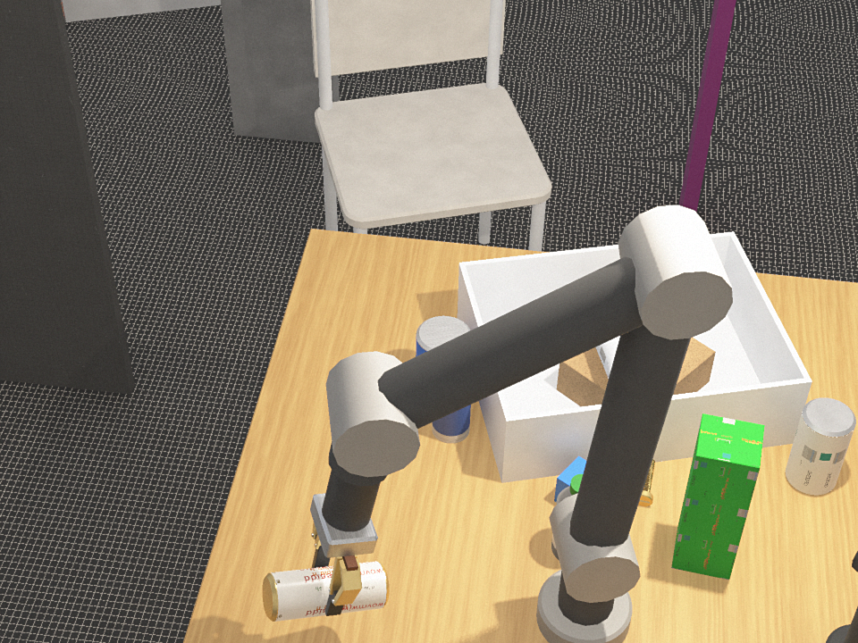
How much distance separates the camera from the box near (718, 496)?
I'd say 161 cm.
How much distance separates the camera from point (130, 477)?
I'd say 292 cm.
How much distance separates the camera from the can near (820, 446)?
I'd say 174 cm.
